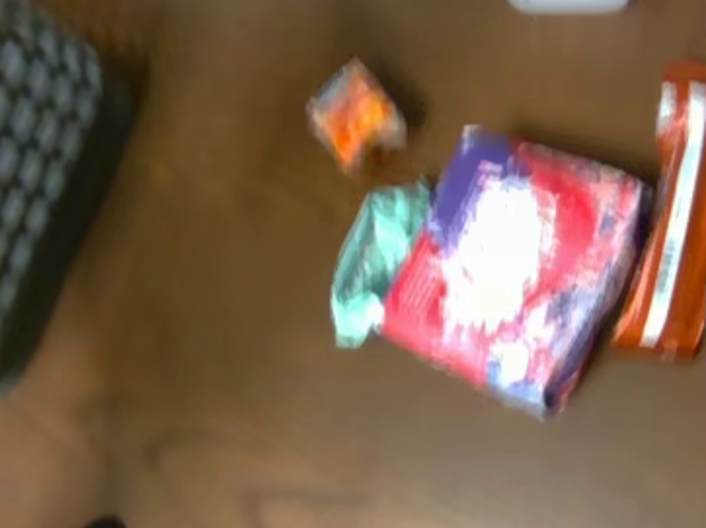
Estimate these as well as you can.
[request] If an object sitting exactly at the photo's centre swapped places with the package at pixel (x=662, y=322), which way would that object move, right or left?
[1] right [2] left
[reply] [1]
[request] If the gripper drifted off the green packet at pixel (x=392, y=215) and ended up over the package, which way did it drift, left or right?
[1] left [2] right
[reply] [2]
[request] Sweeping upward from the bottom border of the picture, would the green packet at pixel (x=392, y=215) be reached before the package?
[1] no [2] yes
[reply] [1]
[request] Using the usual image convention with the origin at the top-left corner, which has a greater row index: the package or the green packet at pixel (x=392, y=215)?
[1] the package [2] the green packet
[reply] [1]
